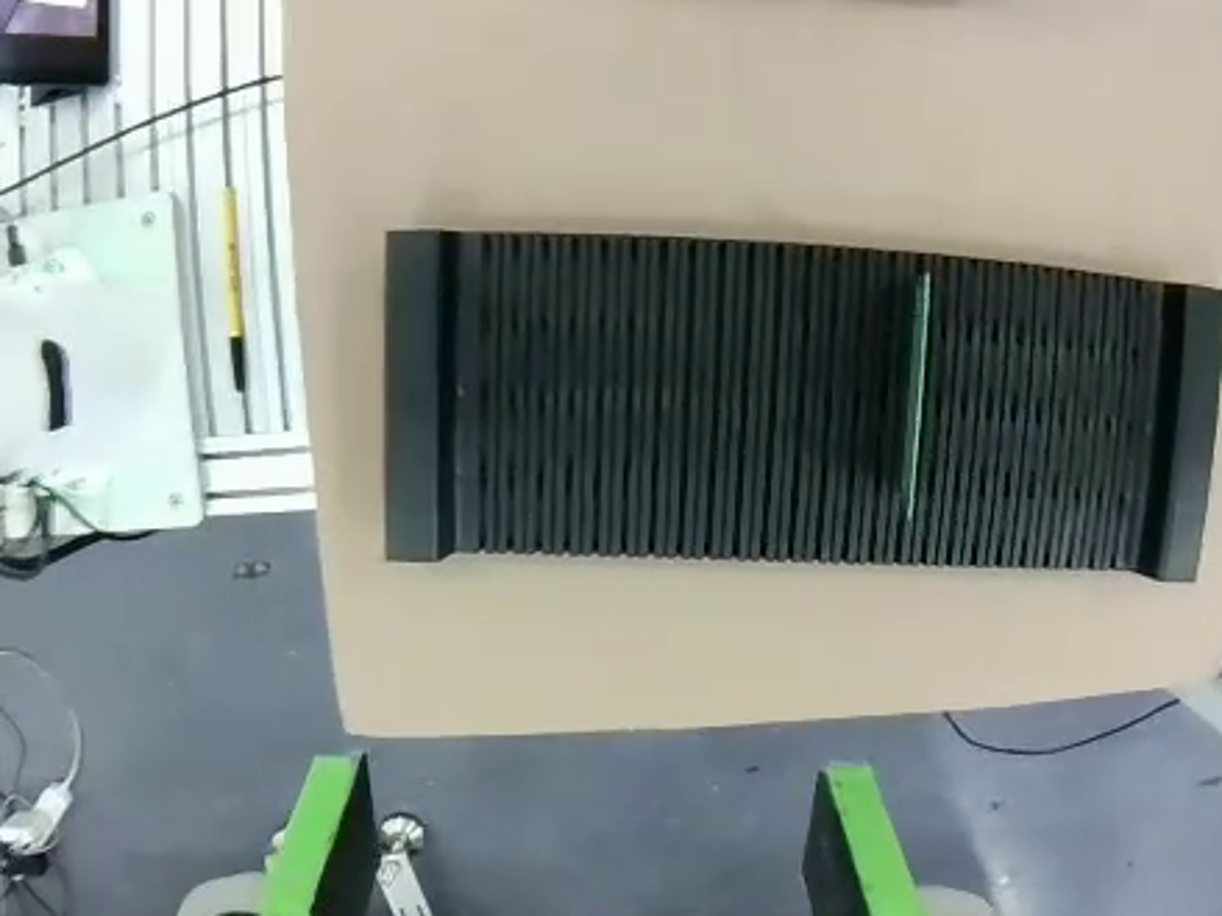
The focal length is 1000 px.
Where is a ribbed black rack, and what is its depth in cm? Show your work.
Position in the image: (649, 399)
Endpoints: (799, 561), (806, 246)
Size in the image = √((806 − 799)² + (561 − 246)²) = 315 px
Physical size ≈ 17.6 cm
Depth = focal length × physical size ÷ size in the image = 1000 × 17.6 ÷ 315 = 55.9 cm
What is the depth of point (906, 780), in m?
1.611
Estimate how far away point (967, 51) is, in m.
0.507
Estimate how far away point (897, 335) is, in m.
0.525
